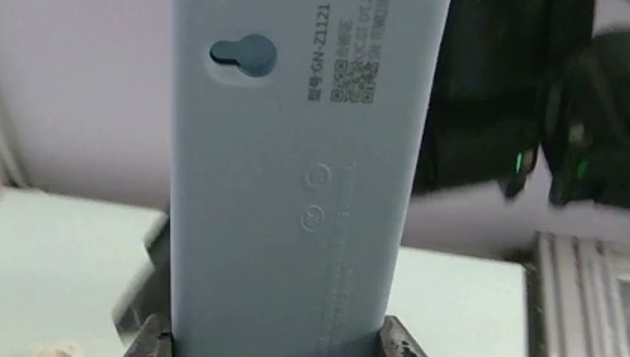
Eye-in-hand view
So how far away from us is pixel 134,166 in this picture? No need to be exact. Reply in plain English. From where the picture was taken, pixel 134,166 is about 88 centimeters away.
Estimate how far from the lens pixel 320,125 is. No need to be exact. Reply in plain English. From the lens, pixel 320,125 is about 10 centimeters away.
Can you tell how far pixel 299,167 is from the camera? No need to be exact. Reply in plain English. Seen from the camera, pixel 299,167 lies at a depth of 11 centimeters.
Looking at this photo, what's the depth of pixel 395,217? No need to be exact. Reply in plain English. Measured from the camera, pixel 395,217 is 11 centimeters away.
